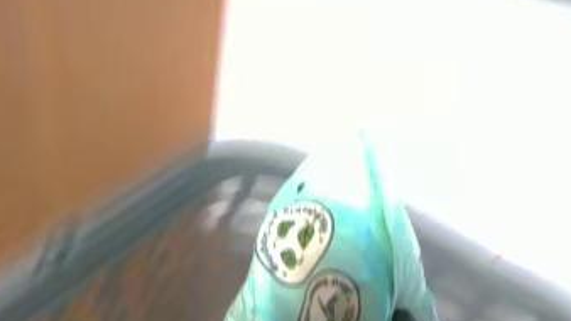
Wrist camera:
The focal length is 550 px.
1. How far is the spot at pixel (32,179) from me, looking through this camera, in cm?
Around 45.1 cm.
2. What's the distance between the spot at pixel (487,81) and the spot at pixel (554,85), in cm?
I'd say 5.2 cm.
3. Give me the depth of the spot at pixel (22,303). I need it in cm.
Estimated at 30.5 cm.
